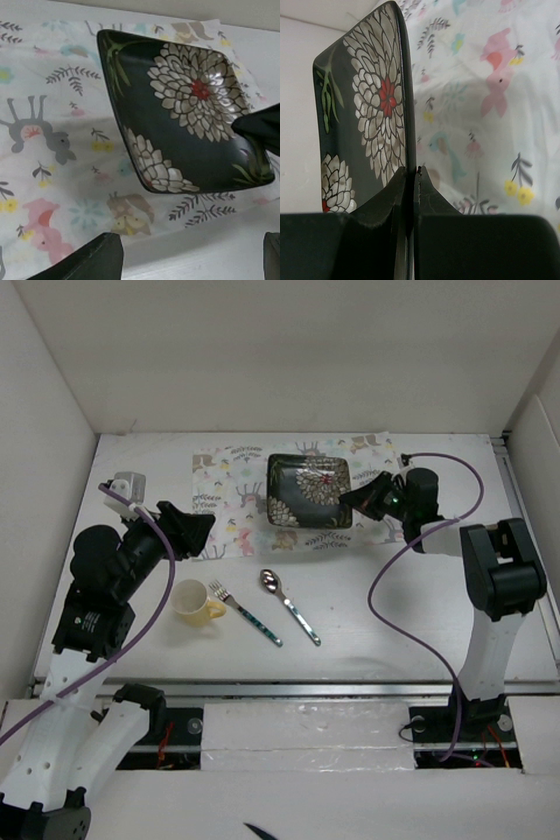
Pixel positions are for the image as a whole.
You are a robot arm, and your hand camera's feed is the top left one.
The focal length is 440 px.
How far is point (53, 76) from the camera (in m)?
0.556
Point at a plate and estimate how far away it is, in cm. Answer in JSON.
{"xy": [180, 114], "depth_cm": 49.0}
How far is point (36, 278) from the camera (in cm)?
10.2
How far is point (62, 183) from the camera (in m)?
0.487
